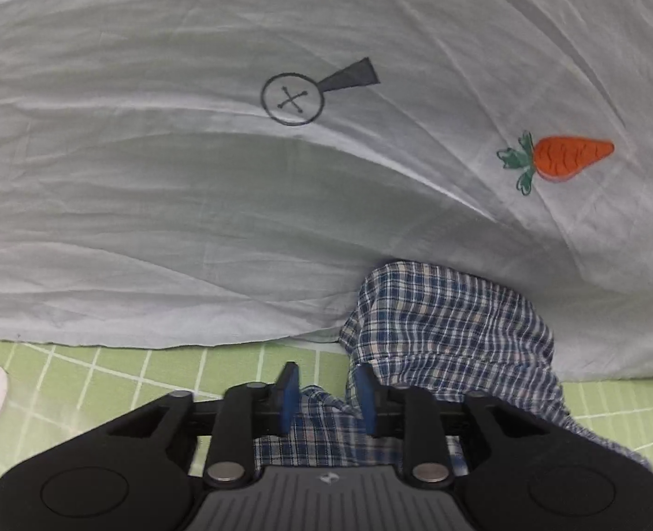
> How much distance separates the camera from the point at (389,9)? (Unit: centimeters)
11.1 cm.
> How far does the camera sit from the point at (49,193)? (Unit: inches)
6.0 in.
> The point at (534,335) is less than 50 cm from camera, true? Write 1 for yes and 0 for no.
1
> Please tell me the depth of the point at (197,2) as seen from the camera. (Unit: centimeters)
10.6 cm.
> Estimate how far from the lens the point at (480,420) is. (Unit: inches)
3.0 in.
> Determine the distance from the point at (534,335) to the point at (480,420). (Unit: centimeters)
19.9 cm.
